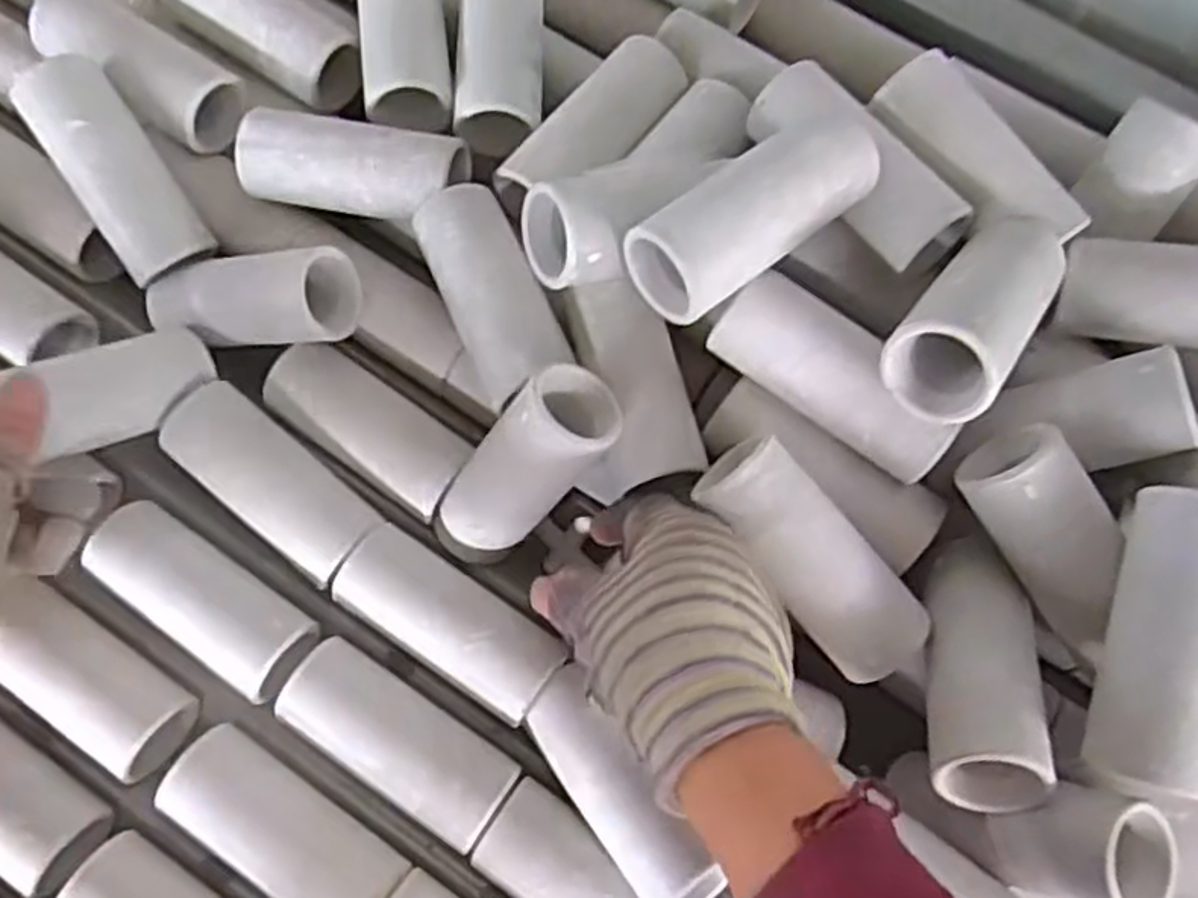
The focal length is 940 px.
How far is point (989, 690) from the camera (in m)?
0.339
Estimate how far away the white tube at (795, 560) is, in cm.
36.4
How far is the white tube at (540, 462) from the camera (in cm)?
38.6
